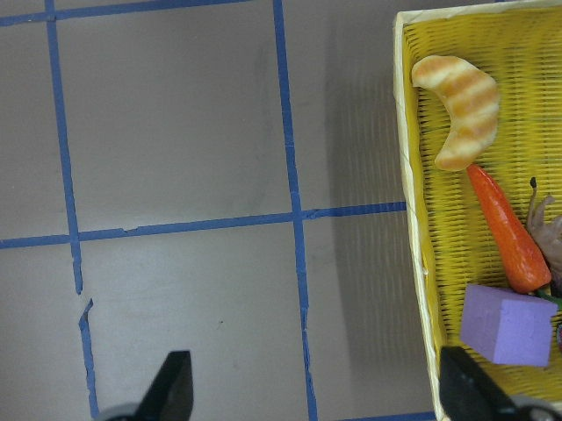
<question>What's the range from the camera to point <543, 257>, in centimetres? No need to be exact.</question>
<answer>About 41 centimetres.</answer>
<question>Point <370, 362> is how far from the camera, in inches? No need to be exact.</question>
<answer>About 18 inches.</answer>
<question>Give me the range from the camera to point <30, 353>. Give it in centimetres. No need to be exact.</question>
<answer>About 45 centimetres.</answer>
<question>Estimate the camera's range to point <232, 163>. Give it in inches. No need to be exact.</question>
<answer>About 17 inches.</answer>
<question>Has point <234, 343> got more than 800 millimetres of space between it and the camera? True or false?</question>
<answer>False.</answer>
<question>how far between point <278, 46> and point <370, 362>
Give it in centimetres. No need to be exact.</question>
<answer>About 35 centimetres.</answer>
